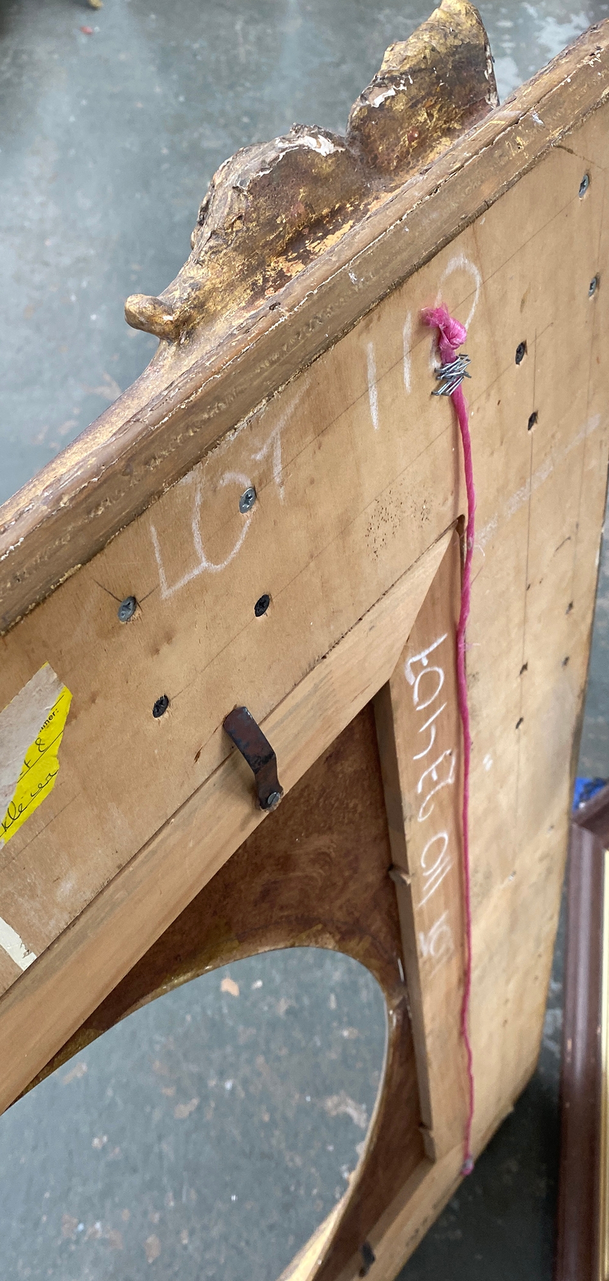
From this vantage point, how far off is the pink string? Tell me briefly.
Answer:
102.7 centimetres or so.
Any idea how wide the pink string is? Tell me briefly.
Answer:
roughly 0.4 centimetres
